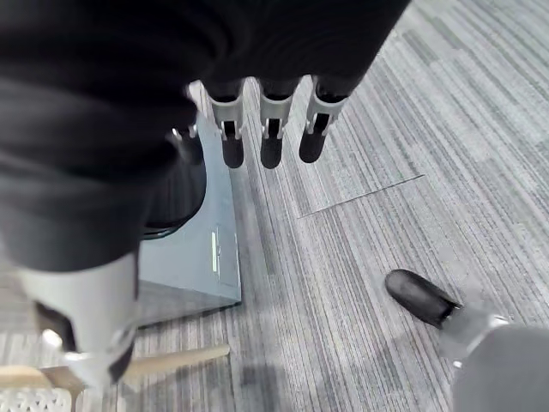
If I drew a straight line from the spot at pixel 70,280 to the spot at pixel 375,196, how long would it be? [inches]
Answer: 25.0 inches
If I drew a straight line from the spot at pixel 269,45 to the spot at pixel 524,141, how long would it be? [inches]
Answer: 28.1 inches
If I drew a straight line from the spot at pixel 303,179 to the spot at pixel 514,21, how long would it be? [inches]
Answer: 25.6 inches
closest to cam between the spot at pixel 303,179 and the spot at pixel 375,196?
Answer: the spot at pixel 375,196
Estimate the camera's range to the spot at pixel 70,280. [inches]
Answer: 2.7 inches
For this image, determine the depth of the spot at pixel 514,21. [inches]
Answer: 25.7 inches
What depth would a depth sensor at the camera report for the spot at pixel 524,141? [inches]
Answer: 21.4 inches
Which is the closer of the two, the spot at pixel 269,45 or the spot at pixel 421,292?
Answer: the spot at pixel 269,45
